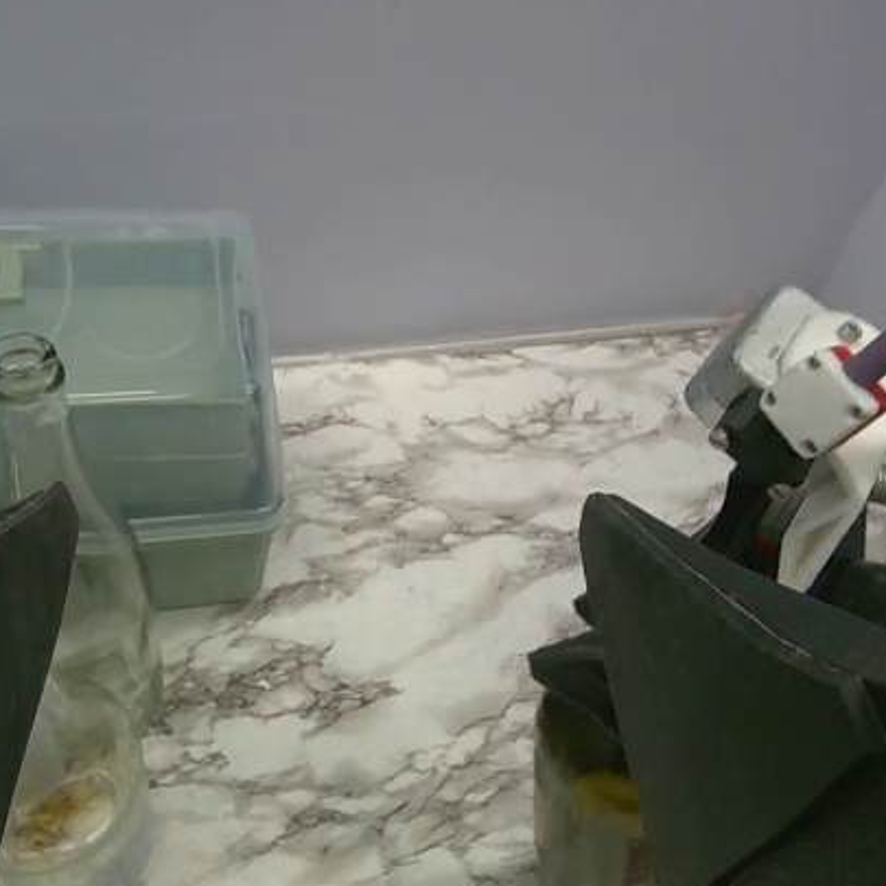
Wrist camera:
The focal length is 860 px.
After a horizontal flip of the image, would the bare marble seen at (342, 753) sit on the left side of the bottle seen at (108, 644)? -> Yes.
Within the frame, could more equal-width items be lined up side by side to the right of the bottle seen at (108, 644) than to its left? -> Yes.
